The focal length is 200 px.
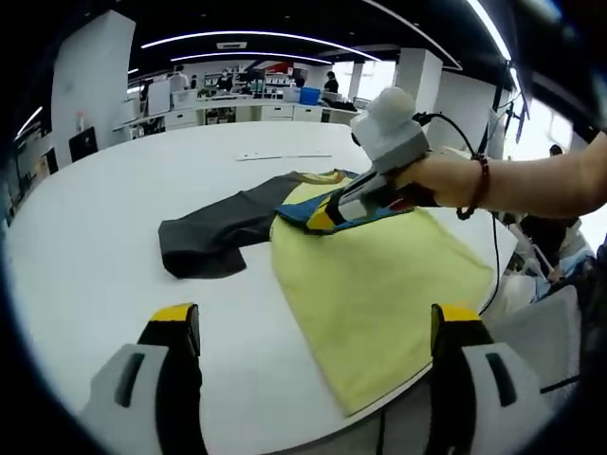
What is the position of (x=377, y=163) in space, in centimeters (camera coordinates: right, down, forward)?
(6.5, -6.0, 18.8)

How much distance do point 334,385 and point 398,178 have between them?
0.214m

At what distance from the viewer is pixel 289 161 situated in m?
0.526

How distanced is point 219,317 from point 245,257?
89 millimetres

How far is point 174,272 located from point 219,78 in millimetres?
6477

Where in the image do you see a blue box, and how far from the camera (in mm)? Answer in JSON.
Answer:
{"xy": [309, 96], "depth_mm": 2333}

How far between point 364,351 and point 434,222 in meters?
0.334

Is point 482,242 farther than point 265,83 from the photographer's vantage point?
No

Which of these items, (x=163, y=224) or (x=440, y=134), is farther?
(x=440, y=134)

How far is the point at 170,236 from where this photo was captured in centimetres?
22.1

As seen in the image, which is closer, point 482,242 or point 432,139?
point 482,242

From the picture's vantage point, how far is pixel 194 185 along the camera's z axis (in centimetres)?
37.3

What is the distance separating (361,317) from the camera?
20.0cm

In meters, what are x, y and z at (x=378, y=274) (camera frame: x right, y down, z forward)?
(0.090, 0.069, 0.253)

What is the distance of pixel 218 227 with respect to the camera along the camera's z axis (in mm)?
260

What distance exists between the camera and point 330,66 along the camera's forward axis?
5.472 m

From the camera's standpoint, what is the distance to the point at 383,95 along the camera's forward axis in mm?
154

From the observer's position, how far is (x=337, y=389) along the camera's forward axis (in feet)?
0.440

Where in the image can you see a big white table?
(104, 218)
